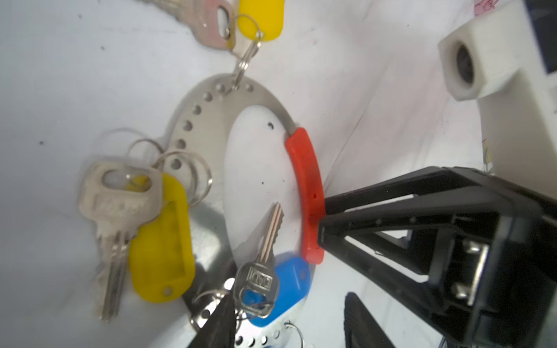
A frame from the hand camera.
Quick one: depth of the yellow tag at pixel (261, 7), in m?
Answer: 0.124 meters
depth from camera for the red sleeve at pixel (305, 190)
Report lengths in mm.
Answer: 140 millimeters
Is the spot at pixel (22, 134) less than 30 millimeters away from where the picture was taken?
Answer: Nope
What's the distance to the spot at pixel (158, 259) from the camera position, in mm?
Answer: 92 millimeters
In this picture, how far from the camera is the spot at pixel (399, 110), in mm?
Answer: 231 millimeters
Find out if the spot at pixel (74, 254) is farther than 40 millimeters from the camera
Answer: Yep
